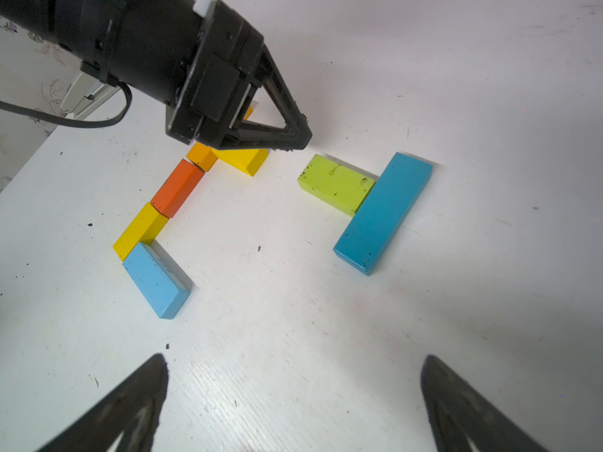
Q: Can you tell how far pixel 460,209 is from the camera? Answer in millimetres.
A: 189 millimetres.
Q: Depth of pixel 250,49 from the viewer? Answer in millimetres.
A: 156 millimetres.
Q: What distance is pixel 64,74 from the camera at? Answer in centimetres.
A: 50.8 centimetres.
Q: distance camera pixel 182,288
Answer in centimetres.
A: 22.8 centimetres.
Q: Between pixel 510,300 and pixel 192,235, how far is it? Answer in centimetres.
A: 26.1 centimetres.
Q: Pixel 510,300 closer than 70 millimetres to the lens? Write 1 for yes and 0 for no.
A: 0
